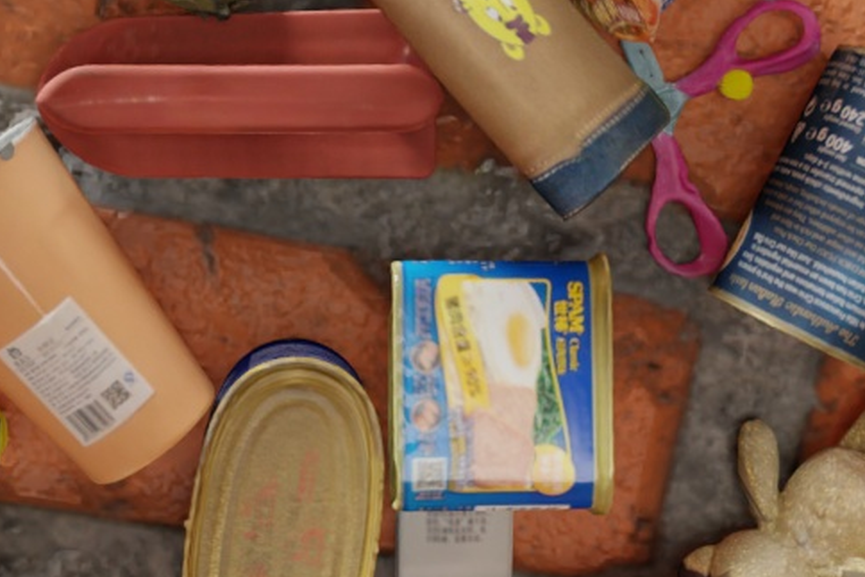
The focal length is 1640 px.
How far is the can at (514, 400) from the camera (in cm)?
63.8
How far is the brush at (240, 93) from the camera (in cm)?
60.0
